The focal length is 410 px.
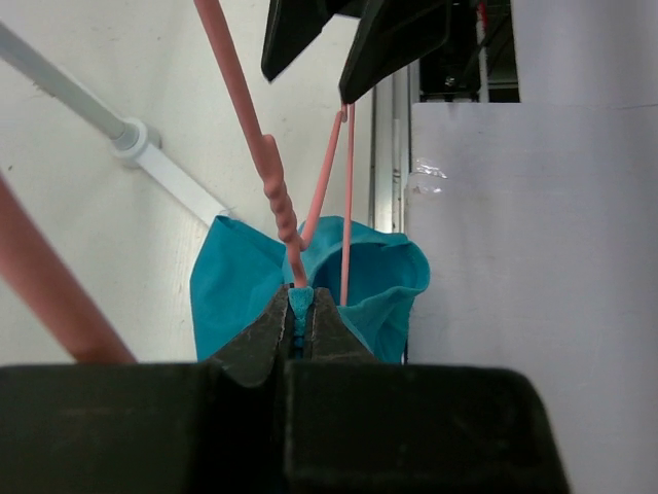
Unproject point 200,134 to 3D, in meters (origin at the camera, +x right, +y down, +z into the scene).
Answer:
(-0.152, -0.147, 0.509)

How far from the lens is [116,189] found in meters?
0.504

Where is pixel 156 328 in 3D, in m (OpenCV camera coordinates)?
(-0.183, 0.087, 0.448)

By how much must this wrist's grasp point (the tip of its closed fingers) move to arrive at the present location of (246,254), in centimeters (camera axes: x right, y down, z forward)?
(-7.6, -1.3, 28.8)

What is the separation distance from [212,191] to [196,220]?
1.55 inches

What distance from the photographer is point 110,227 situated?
0.491m

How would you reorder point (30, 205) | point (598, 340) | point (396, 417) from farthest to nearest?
point (30, 205), point (598, 340), point (396, 417)

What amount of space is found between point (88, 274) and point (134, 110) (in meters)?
0.223

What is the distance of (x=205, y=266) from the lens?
0.434 metres

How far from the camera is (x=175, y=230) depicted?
18.82 inches

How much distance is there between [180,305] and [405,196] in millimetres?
280

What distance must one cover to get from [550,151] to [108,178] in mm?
529

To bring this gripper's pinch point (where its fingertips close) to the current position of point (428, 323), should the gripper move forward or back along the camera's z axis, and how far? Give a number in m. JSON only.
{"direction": "forward", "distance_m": 0.261}

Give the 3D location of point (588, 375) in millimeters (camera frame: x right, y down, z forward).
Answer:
(254, 118, 379)

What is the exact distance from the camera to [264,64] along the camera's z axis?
9.90 inches

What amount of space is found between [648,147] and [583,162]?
2.70 inches

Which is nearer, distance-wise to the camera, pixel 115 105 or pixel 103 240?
pixel 103 240

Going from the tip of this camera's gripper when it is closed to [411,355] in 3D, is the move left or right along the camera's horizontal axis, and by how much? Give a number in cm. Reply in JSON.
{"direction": "right", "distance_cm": 9.6}

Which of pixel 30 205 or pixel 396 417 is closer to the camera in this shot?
pixel 396 417

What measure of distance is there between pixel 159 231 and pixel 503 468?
1.631 feet

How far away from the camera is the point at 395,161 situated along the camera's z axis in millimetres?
468

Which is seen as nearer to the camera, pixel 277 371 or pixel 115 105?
pixel 277 371

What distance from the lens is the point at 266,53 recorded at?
249 millimetres

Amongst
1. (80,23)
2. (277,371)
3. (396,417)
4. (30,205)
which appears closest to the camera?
(396,417)

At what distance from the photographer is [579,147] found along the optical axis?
17.31 inches

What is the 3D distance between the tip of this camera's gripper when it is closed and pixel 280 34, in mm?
180

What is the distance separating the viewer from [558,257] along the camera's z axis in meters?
0.411
